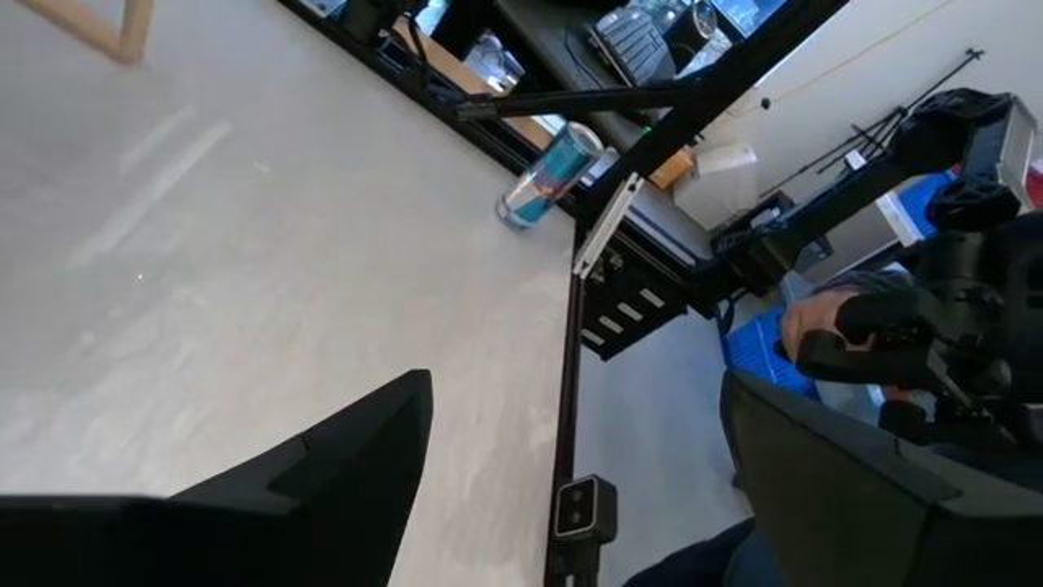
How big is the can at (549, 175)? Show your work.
Physical size ~ 14.2 cm
Edges: (505, 222), (592, 131)
Size in the image = sqrt((592 - 505)**2 + (222 - 131)**2) = 126 px
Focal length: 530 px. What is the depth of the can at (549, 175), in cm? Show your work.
Depth = focal length * physical size / size in the image = 530 * 14.2 / 126 = 59.7 cm
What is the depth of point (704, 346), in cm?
260.8
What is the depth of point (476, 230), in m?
0.588
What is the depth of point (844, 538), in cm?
6.9
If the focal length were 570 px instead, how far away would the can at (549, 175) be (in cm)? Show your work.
Depth = focal length * physical size / size in the image = 570 * 14.2 / 126 = 64.2 cm
